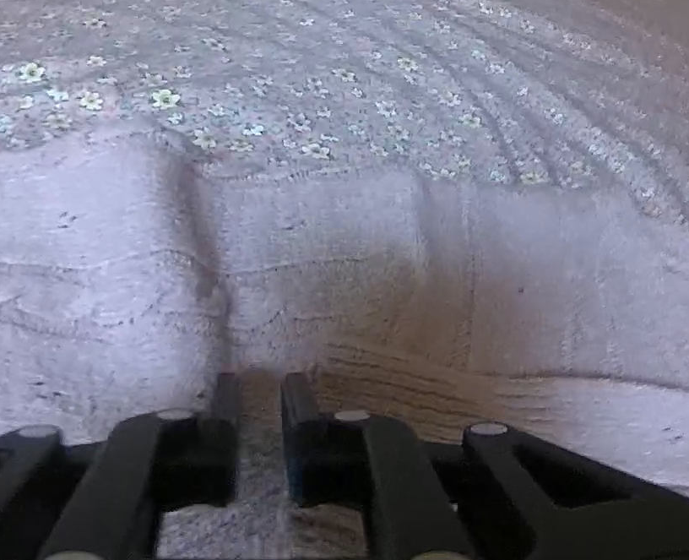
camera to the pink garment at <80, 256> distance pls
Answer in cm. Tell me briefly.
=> Seen from the camera, the pink garment at <80, 256> lies at a depth of 18.9 centimeters.
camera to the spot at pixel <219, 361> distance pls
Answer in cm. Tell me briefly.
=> Seen from the camera, the spot at pixel <219, 361> lies at a depth of 17.5 centimeters.
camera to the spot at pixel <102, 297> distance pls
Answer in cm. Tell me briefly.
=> Seen from the camera, the spot at pixel <102, 297> lies at a depth of 18.1 centimeters.
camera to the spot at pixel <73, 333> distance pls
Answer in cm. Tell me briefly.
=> Seen from the camera, the spot at pixel <73, 333> lies at a depth of 17.3 centimeters.
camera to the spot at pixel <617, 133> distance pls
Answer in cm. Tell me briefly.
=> Seen from the camera, the spot at pixel <617, 133> lies at a depth of 36.1 centimeters.
